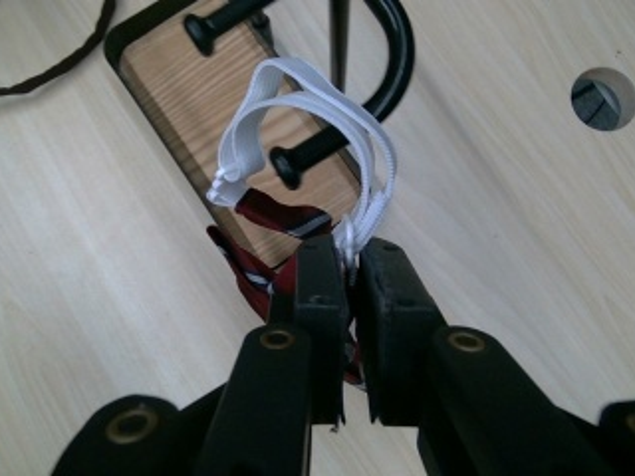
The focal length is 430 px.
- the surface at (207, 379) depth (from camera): 29.7 centimeters.
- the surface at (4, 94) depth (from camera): 30.4 centimeters.
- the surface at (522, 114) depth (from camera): 32.2 centimeters.
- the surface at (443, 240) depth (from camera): 31.2 centimeters.
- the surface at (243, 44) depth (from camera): 31.0 centimeters.
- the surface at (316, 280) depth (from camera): 8.3 centimeters.
